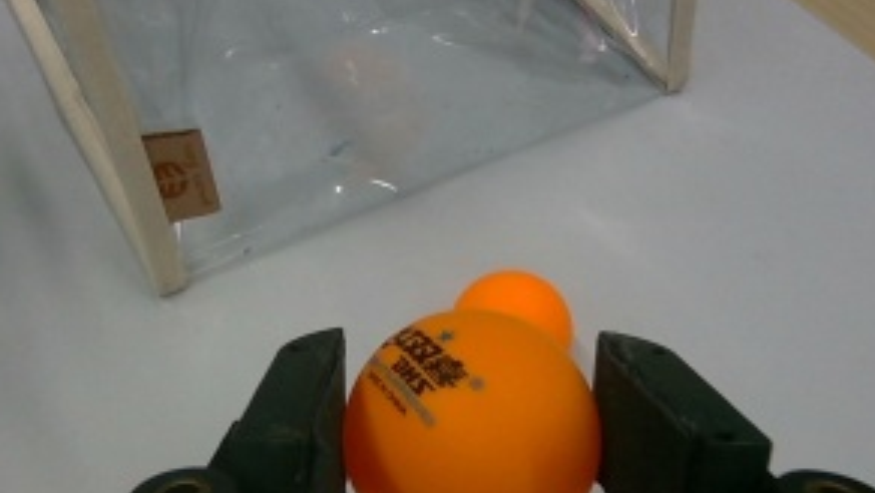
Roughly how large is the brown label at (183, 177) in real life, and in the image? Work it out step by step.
True span ≈ 2.8 cm
Opposite edges: (171, 134), (194, 215)
Apparent span = √((194 - 171)² + (215 - 134)²) = 84 px
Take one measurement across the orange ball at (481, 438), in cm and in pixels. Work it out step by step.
True span ≈ 3.2 cm
Opposite edges: (344, 438), (599, 438)
Apparent span = 599 - 344 = 255 px
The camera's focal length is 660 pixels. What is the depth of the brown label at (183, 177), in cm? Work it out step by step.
Depth = focal length · true span / apparent span = 660 · 2.8 / 84 = 22.0 cm
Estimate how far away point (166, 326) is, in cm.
23.1
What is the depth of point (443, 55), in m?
0.308
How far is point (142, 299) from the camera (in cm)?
23.6
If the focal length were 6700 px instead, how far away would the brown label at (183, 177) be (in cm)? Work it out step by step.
Depth = focal length · true span / apparent span = 6700 · 2.8 / 84 = 223.3 cm
